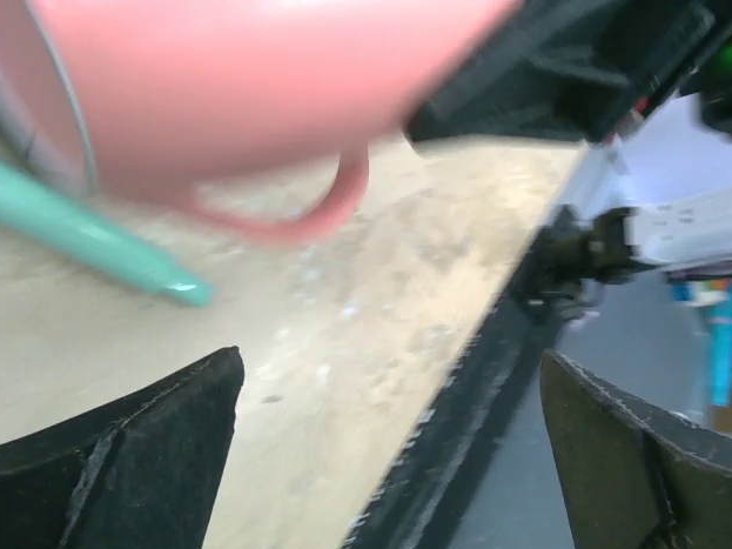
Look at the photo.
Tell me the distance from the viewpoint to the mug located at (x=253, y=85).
98 mm
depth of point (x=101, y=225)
357 mm
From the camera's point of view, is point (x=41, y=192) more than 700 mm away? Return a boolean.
false
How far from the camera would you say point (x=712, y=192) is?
483 mm
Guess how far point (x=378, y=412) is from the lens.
498 mm
